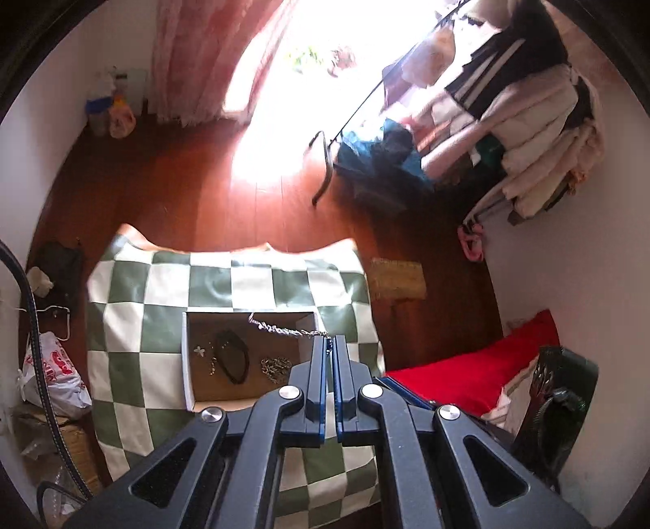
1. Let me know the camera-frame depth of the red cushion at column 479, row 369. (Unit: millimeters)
662 millimeters
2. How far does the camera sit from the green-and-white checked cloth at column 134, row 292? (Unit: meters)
0.309 meters
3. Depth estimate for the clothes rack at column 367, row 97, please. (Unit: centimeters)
81.3 centimeters
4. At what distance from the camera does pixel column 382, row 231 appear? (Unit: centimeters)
131.9 centimeters
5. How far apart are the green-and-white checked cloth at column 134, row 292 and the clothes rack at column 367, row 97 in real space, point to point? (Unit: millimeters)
1022 millimeters
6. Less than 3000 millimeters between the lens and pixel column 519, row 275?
yes
